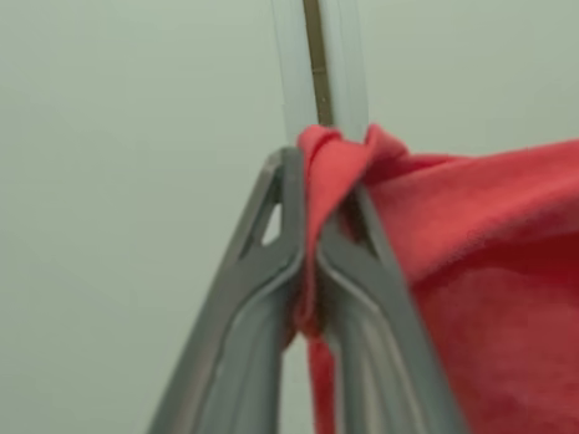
Prompt: depth from camera for the surface at (0, 78)
Response: around 54.2 cm

Prompt: Quick one: the surface at (213, 157) or the surface at (476, 6), which is farther out from the camera?
Response: the surface at (476, 6)

Prompt: In three-dimensional space, how far apart are the surface at (476, 6) and the surface at (321, 35)?
Response: around 19.5 cm

Prompt: Which is farther out, the surface at (321, 35) or the surface at (20, 398)?
Response: the surface at (321, 35)

Prompt: How far is the surface at (84, 331) from me, looking through this camera?
Response: around 54.5 cm

Prompt: What depth does the camera see the surface at (361, 55) at?
Response: around 66.9 cm

Prompt: Not the pixel distance, the real one: how far is the surface at (84, 331) from the surface at (361, 55)?
Response: around 40.3 cm

